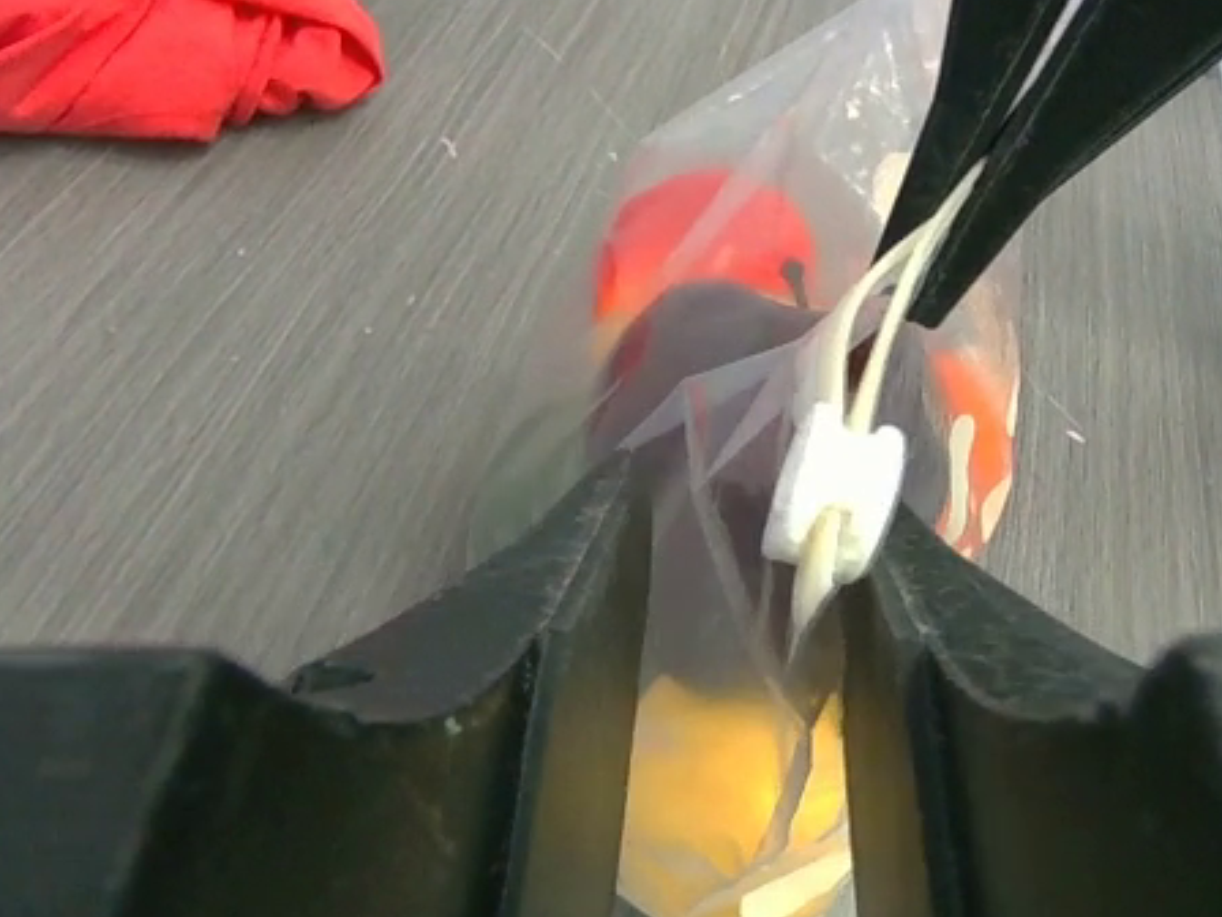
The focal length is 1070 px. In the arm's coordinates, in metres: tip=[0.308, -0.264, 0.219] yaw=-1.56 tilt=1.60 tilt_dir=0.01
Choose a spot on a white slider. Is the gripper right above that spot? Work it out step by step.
White slider: pixel (833, 487)
Spot straight below the gripper: (561, 875)
Offset right in the picture ≈ 0.005 m
Offset up in the picture ≈ -0.019 m, after correcting for the viewing angle (in raw pixels, the point is above the landing spot)
Picture right, in the arm's axes = (cos(yaw), sin(yaw)) = (cos(-1.56), sin(-1.56)) = (0.011, -1.000)
Picture up, in the arm's axes = (-sin(yaw), cos(yaw)) = (1.000, 0.011)
Move = offset right × picture right + offset up × picture up = 0.005 × (0.011, -1.000) + (-0.019) × (1.000, 0.011) = (-0.019, -0.005) m
Target = tip + move = (0.308, -0.264) + (-0.019, -0.005) = (0.289, -0.269) m
Distance to move = √((-0.019)² + (-0.005)²) = 0.01965 m
Lined up (within 0.02 m)? 0.01965 < 0.02, so yes
